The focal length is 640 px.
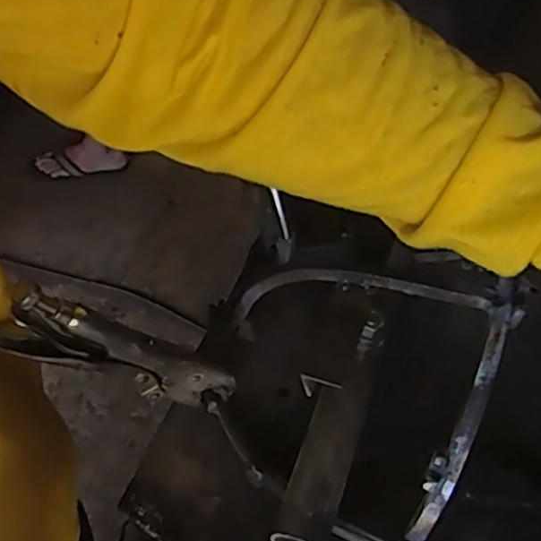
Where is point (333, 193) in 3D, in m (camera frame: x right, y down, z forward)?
(0.031, -0.037, 0.315)

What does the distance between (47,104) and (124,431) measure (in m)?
1.111

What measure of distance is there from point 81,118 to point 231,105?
7.3 centimetres

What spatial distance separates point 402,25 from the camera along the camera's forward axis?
28.4 centimetres

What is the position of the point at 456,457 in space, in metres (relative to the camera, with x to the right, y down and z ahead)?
(0.101, 0.101, 0.344)

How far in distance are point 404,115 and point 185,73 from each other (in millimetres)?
97

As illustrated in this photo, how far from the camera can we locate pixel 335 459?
1.251 ft

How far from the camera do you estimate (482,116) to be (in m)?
0.276

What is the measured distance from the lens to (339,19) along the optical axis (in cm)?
27.5

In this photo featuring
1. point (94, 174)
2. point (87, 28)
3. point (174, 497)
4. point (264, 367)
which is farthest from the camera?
point (94, 174)

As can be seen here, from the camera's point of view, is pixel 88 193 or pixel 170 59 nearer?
pixel 170 59

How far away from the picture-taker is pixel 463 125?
277 millimetres

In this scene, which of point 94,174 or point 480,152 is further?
point 94,174

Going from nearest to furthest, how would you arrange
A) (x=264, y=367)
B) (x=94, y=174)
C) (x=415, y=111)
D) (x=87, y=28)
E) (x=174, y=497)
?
(x=87, y=28) → (x=415, y=111) → (x=174, y=497) → (x=264, y=367) → (x=94, y=174)

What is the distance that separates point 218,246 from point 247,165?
141.7 centimetres

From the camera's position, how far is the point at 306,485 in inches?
14.54

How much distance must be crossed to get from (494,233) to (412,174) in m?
0.044

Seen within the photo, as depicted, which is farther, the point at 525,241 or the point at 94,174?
the point at 94,174

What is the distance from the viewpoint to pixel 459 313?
1.647 feet

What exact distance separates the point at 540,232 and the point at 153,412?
117.8cm

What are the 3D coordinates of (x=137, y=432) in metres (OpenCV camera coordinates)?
(-0.278, 0.338, 1.330)

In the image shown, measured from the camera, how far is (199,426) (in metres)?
0.436

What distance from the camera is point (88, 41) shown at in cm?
26.2
